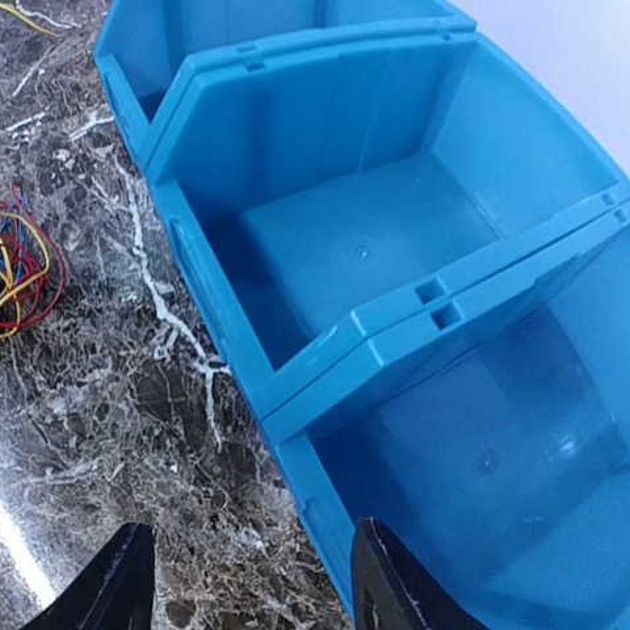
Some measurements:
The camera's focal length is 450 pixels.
Q: Which way must the blue bin at (504, 425) move to reach the three-compartment bin at (337, 187), left or right? Return JSON.
A: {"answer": "left"}
Q: In the camera image, is the blue bin at (504, 425) up or down from the three-compartment bin at (337, 187)? Return JSON.
A: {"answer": "down"}
